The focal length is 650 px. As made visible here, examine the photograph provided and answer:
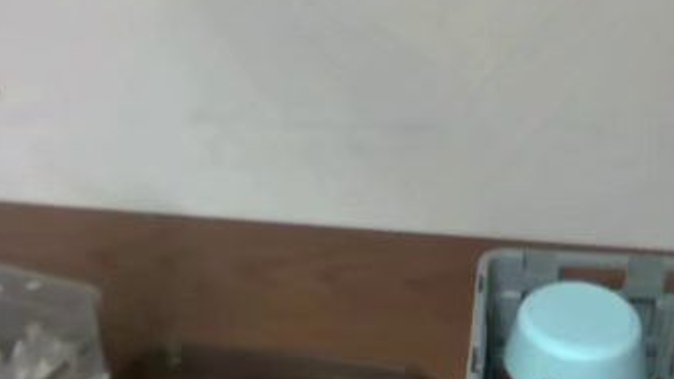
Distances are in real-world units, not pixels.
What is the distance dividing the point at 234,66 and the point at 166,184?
203 mm

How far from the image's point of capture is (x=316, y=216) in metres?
0.848

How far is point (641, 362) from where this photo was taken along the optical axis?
475 millimetres

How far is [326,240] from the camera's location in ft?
2.690

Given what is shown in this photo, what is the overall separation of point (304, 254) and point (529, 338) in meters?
0.362

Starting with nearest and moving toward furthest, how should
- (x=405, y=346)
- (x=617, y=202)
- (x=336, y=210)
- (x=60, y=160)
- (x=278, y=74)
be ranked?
(x=405, y=346) < (x=617, y=202) < (x=278, y=74) < (x=336, y=210) < (x=60, y=160)

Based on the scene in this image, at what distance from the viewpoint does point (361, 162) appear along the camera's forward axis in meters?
0.792

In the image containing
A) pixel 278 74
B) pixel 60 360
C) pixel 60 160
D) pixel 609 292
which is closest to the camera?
pixel 609 292

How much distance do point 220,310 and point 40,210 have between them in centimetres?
38.7

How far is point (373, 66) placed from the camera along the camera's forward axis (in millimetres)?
734

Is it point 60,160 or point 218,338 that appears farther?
point 60,160

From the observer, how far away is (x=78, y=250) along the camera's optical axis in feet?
2.809

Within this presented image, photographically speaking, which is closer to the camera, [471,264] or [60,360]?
[60,360]

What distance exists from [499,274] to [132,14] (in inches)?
20.65

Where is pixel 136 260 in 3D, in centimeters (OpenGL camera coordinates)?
(-23.7, -8.6, -81.9)

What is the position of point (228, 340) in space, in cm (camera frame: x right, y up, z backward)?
(-10.6, -15.1, -66.9)

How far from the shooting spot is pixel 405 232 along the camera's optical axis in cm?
81.8

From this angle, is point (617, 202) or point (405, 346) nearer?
point (405, 346)

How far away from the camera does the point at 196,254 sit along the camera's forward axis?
0.820m

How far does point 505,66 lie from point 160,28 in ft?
1.327

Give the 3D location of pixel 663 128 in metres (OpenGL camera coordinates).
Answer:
(0.354, 0.067, -0.661)

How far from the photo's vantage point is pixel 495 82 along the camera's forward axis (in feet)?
2.290

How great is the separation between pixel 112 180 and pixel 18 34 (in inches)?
8.20
